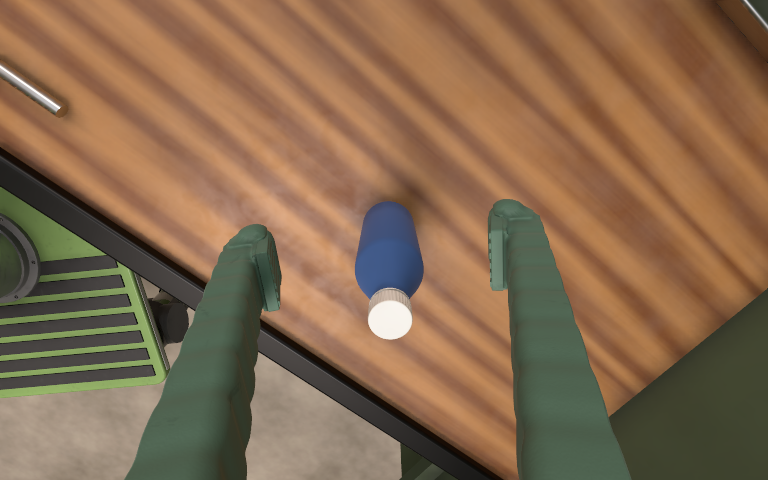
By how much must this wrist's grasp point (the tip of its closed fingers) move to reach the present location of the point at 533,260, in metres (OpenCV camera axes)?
(0.060, 0.005, -0.076)

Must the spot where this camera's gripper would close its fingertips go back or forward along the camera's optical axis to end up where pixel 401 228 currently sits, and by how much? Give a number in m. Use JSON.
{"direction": "forward", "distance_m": 0.134}

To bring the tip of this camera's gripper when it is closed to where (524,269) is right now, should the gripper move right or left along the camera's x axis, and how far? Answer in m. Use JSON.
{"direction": "right", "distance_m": 0.054}

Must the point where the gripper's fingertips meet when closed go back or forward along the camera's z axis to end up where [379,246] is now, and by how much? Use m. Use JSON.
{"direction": "forward", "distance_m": 0.093}

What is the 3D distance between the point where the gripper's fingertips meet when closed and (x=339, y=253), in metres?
0.26

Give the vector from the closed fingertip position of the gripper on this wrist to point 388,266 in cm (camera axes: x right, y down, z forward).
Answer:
(0.5, 1.7, 7.3)

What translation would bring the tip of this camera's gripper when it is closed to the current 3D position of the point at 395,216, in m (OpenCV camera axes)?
(0.013, -0.027, 0.167)

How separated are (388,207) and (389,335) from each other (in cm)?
19.1

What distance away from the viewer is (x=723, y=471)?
0.42m

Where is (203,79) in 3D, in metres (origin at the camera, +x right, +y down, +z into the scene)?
(-0.191, -0.169, 0.422)

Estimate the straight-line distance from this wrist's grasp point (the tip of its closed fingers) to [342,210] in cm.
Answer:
24.2

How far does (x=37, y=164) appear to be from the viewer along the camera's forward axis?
1.483 feet

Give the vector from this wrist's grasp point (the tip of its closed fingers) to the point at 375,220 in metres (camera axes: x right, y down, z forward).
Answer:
(-0.007, -0.023, 0.162)

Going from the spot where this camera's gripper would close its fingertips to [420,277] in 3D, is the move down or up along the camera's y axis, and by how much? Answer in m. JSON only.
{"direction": "down", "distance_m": 0.028}

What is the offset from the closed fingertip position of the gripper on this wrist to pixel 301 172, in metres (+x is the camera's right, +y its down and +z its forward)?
(-0.092, -0.080, 0.220)

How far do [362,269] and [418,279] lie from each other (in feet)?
0.15

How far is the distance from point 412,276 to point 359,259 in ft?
0.16

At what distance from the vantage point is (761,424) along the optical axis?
0.42 metres

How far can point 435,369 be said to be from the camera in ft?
1.77

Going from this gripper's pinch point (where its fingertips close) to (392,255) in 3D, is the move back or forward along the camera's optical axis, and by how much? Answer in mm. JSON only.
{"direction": "forward", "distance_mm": 83}
